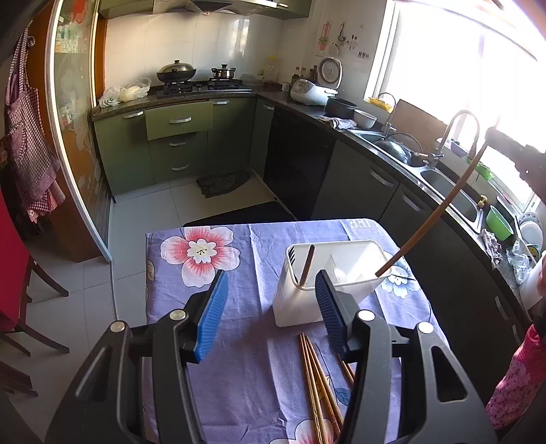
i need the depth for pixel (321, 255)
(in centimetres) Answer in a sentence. The distance from the camera to pixel (321, 255) is 27.5 centimeters.
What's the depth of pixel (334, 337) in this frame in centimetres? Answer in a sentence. The depth of pixel (334, 337) is 7.6 centimeters.
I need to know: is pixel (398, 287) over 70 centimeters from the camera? no
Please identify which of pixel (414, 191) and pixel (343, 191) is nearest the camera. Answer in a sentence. For pixel (414, 191) versus pixel (343, 191), closer to the camera is pixel (414, 191).
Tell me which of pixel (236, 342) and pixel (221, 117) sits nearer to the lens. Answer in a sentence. In this photo, of pixel (236, 342) and pixel (221, 117), the one closer to the camera is pixel (236, 342).
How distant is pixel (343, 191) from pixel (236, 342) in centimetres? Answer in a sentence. From pixel (236, 342) to pixel (343, 191) it is 92.3 centimeters.
